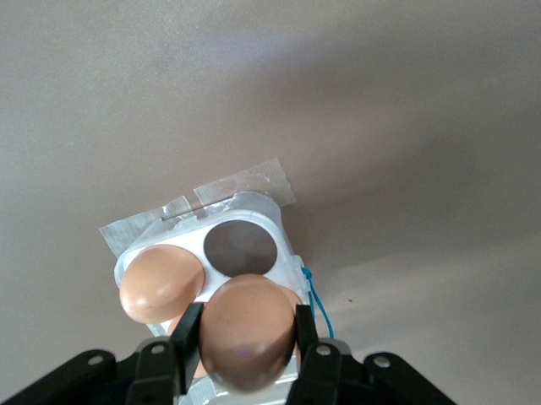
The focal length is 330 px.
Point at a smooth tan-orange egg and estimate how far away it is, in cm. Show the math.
Location: (247, 331)
Edges: (199, 333), (294, 333)
Apparent size = 294 - 199 = 95 px
Real size ~ 3.8 cm
Depth = focal length * real size / apparent size = 330 * 3.8 / 95 = 13.2 cm
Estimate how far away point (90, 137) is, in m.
0.20
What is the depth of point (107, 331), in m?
0.26
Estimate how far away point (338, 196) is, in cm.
20.5
